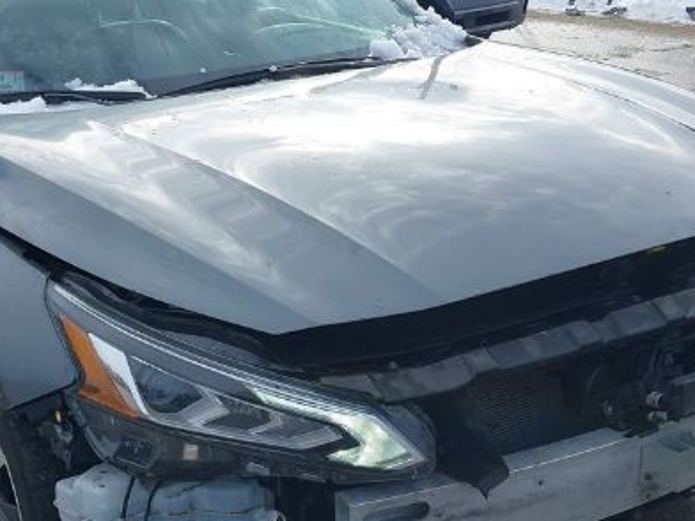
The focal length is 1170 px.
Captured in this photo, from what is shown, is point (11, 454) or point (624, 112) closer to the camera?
point (11, 454)

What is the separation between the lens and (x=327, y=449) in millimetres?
2127

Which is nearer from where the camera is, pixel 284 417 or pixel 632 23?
pixel 284 417

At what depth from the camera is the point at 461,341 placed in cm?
230

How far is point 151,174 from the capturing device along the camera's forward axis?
258 cm

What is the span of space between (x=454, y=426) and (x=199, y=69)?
1.51m

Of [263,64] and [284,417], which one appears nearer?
[284,417]

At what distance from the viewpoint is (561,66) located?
3641mm

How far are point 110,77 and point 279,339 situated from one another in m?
1.35

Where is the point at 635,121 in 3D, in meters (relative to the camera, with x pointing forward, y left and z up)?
(3.04, -0.72, 0.35)

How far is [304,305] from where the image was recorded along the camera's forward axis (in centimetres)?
215

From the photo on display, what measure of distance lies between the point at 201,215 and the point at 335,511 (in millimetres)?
670

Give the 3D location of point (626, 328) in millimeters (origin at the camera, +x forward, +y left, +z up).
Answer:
(2390, -551, -136)

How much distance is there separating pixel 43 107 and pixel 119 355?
3.68ft

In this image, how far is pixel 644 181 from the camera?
105 inches

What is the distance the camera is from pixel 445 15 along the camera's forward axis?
452cm

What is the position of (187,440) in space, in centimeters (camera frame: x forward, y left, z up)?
(214, 30, -33)

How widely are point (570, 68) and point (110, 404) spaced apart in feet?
6.58

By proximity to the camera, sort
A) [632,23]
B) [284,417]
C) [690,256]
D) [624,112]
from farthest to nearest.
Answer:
[632,23]
[624,112]
[690,256]
[284,417]

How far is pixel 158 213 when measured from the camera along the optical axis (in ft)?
7.90

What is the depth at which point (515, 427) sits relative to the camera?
2400mm

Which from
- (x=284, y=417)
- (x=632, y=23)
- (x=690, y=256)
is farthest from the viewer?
(x=632, y=23)

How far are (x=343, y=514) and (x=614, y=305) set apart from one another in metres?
0.73
